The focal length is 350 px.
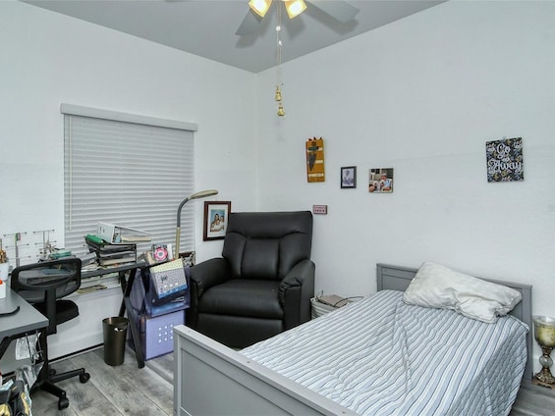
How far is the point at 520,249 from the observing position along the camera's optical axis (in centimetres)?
236

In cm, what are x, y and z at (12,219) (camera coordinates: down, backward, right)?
(8, -244, -190)

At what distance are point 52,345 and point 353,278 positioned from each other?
2539 mm

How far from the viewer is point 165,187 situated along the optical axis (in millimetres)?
3316

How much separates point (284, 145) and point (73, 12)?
2.18 m

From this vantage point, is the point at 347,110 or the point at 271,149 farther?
the point at 271,149

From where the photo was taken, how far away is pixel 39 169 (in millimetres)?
2562

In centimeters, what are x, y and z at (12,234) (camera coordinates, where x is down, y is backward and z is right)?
(19, -244, -190)

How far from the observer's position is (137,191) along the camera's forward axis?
3.12 m

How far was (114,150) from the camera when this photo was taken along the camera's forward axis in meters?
2.97

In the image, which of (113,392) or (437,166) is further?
(437,166)

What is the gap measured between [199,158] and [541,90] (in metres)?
2.84

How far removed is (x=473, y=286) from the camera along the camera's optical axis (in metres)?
2.24

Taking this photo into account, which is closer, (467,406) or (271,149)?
(467,406)

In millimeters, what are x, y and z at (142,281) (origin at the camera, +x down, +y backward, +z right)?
(587, -2754, -1081)

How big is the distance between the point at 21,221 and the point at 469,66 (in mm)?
3446

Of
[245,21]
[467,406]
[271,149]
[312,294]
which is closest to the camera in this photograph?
[467,406]

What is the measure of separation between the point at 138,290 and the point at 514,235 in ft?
9.16

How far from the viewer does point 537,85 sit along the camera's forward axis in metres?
2.29

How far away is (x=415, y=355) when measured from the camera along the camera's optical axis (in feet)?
5.46

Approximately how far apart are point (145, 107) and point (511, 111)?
2.90m

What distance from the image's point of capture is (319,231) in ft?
11.4

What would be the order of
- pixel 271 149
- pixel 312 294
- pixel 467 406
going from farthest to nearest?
pixel 271 149 > pixel 312 294 > pixel 467 406
